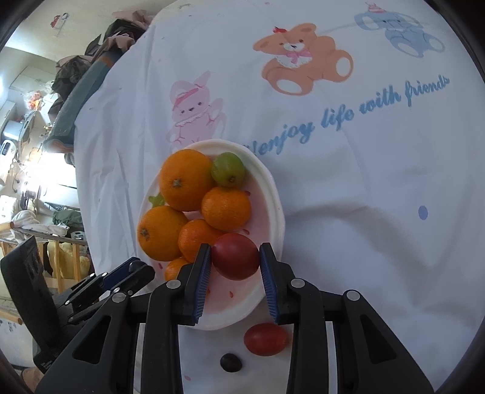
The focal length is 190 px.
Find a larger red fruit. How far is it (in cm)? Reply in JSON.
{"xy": [235, 253], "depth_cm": 10.6}
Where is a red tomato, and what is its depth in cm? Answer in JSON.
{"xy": [265, 338], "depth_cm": 11.7}
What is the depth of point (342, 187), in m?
0.122
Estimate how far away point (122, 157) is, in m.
0.313
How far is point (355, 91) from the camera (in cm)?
12.1
